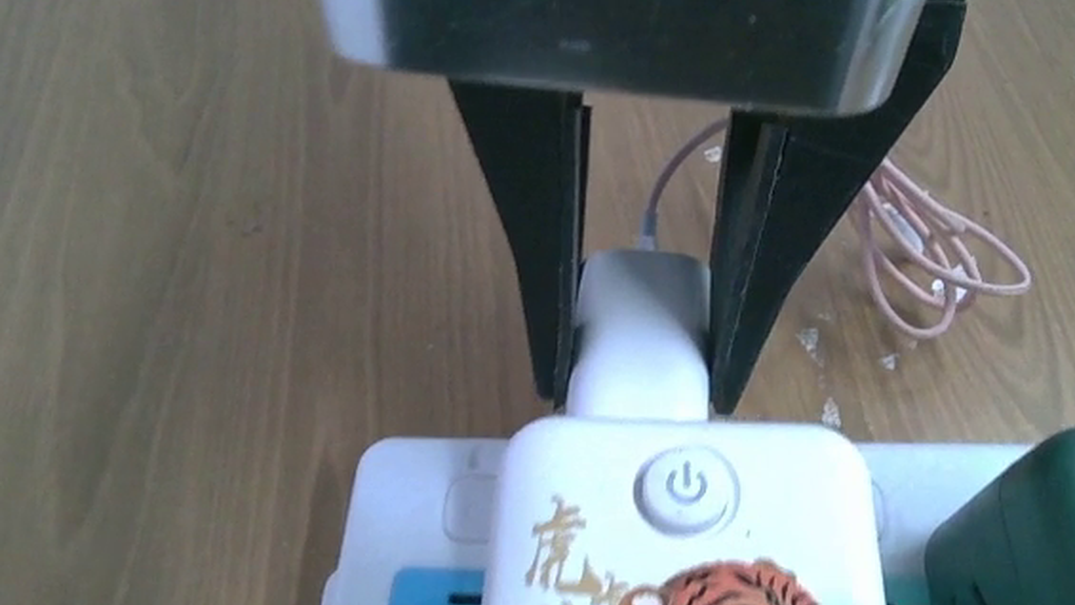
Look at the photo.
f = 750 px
Operator: For a 3cm opening, is the plain white button at x=687, y=486 narrow enough? (yes/no)
Robot: Yes
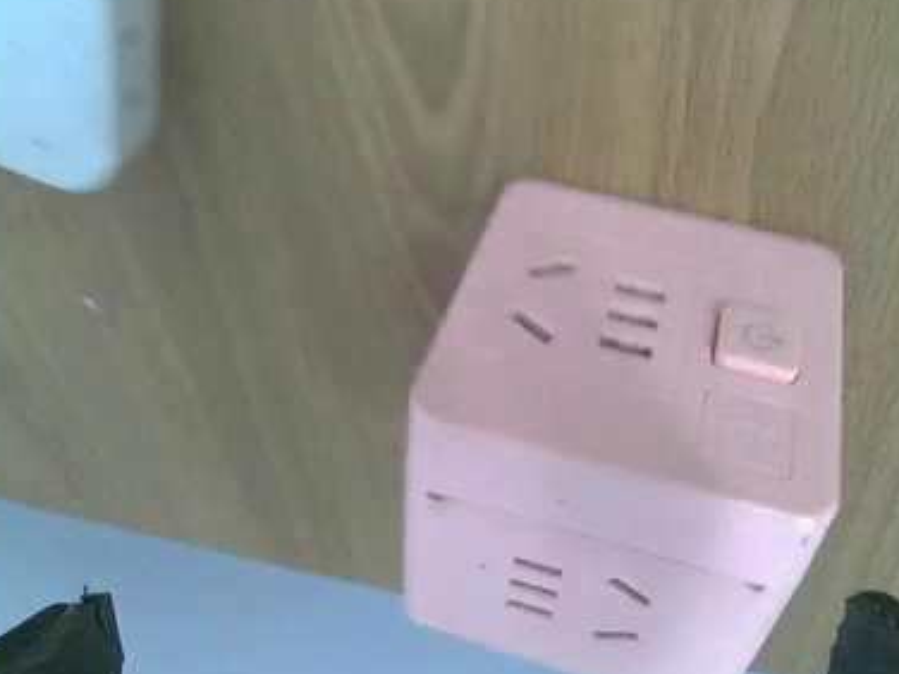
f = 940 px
Operator: For a 14cm opening, is the socket at x=622, y=498 narrow enough? (yes/no)
Robot: Yes
